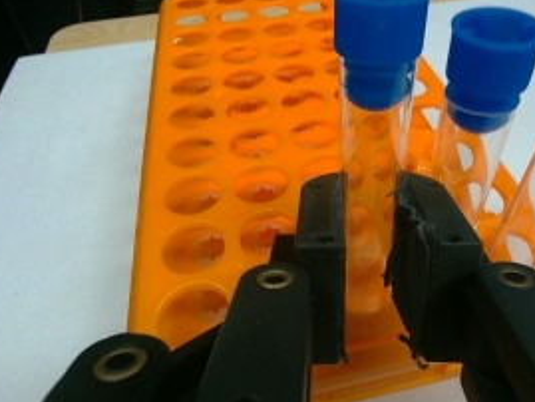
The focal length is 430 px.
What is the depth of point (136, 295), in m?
0.118
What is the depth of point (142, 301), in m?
0.116
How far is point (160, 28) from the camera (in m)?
0.227
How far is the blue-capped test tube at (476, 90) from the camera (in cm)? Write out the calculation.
Physical size ≈ 3.3 cm
Opposite edges: (443, 181), (506, 9)
Apparent size = √((506 − 443)² + (181 − 9)²) = 183 px
Depth = focal length × physical size / apparent size = 430 × 3.3 / 183 = 7.8 cm
